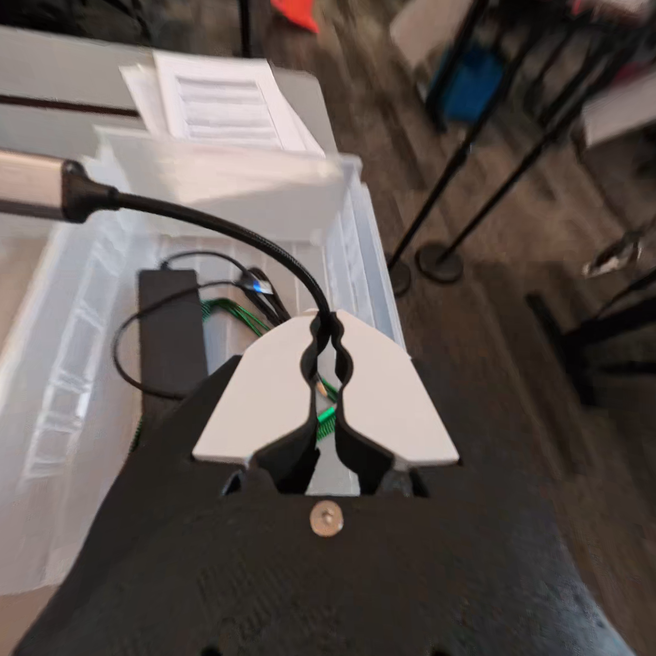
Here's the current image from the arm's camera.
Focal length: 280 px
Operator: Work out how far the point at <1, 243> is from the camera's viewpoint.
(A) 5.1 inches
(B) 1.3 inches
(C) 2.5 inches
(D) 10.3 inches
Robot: D
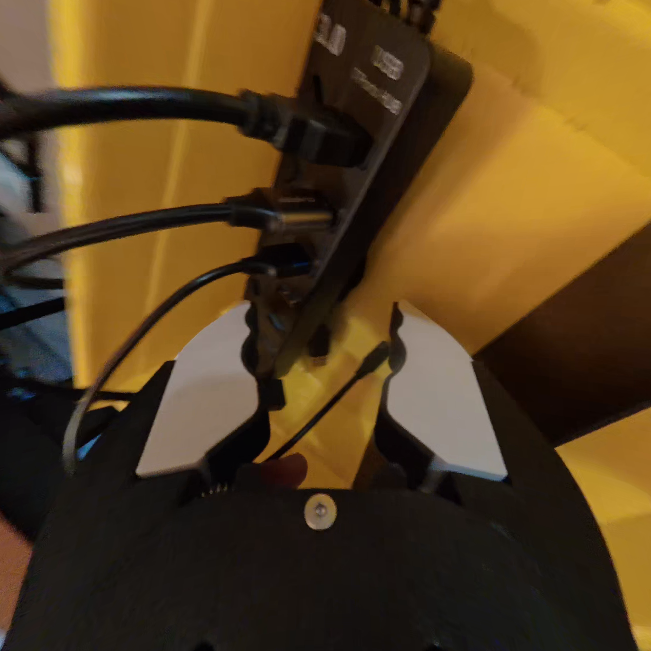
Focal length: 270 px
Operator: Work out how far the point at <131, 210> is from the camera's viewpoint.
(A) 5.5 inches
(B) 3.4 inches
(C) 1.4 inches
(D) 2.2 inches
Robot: B
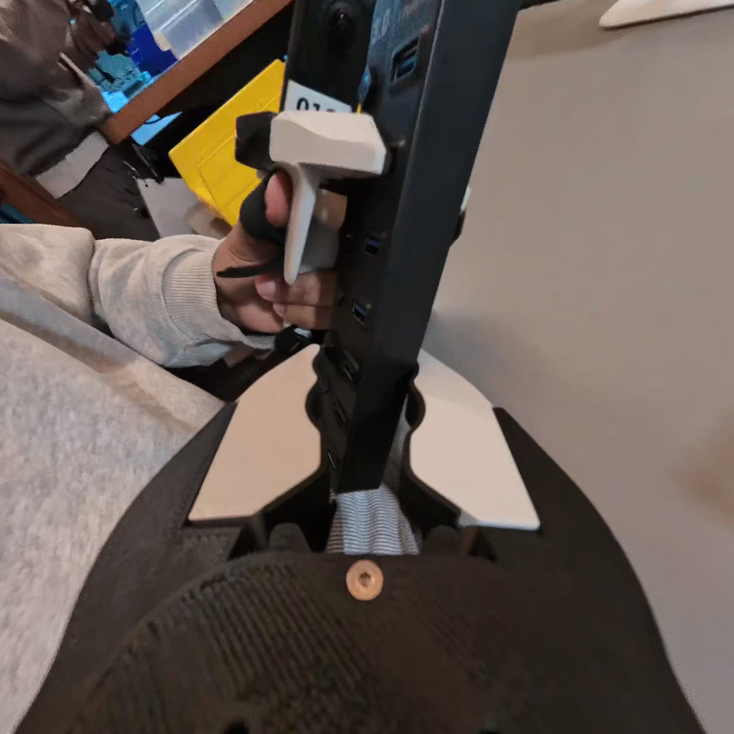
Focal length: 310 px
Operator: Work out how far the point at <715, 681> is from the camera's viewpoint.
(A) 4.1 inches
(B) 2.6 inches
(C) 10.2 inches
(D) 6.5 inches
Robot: A
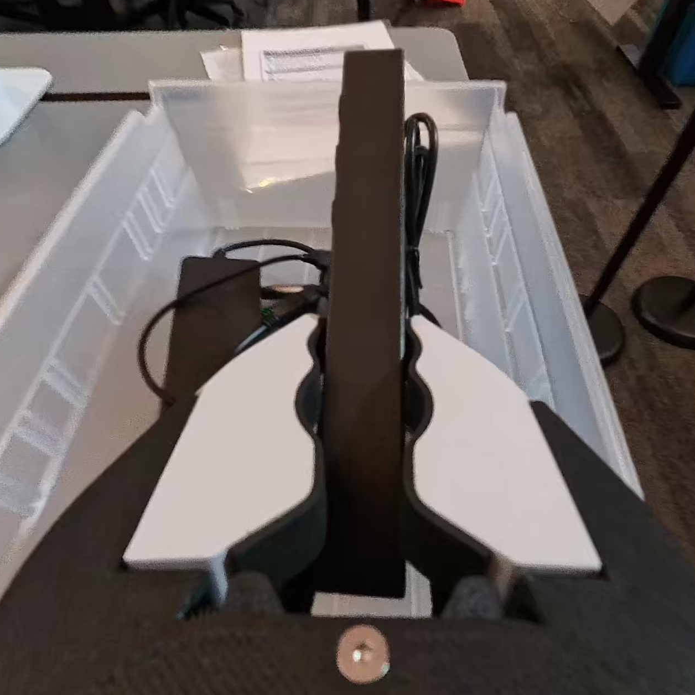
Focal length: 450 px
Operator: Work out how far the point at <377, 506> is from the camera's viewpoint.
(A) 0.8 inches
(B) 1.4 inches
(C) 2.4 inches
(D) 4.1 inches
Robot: D
